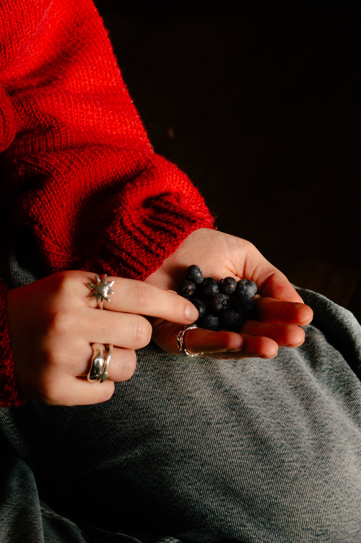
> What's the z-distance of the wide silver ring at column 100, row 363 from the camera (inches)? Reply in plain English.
I'd say 14.1 inches.
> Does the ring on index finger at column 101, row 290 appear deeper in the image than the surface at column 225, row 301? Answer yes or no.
no
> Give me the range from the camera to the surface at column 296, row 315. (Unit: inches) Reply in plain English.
15.1 inches, roughly.
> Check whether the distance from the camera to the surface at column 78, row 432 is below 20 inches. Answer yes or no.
yes
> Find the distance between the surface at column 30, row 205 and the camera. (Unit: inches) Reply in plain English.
About 16.5 inches.
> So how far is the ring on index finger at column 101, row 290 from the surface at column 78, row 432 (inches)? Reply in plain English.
Approximately 4.9 inches.
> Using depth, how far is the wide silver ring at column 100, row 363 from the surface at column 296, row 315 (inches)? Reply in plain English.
Best guess: 5.4 inches.
